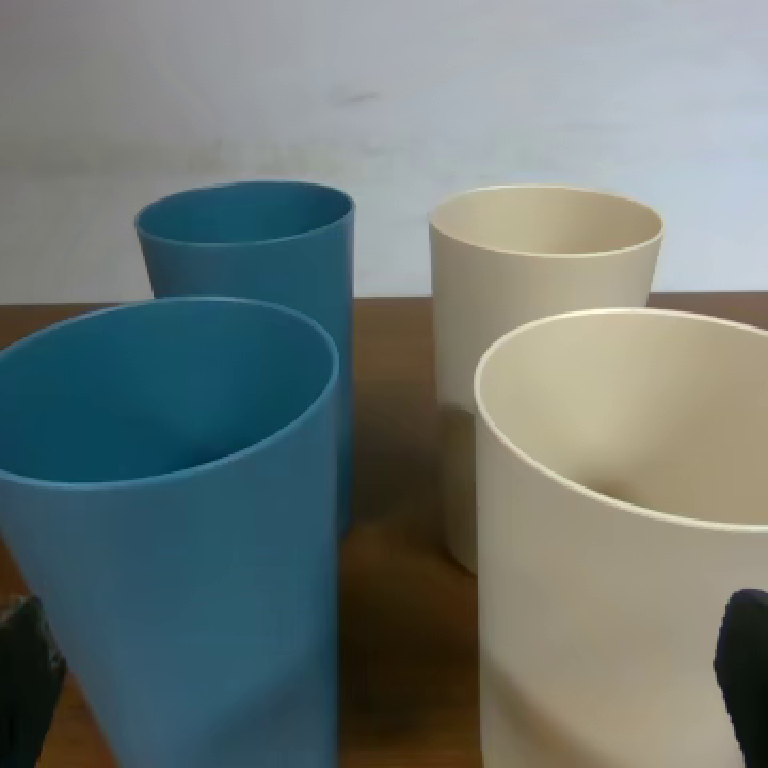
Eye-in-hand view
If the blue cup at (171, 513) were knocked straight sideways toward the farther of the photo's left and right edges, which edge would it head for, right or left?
right
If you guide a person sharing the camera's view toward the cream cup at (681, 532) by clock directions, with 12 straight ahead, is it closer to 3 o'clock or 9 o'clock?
3 o'clock
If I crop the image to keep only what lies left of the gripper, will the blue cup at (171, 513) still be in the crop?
yes
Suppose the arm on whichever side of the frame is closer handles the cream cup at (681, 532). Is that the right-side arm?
yes
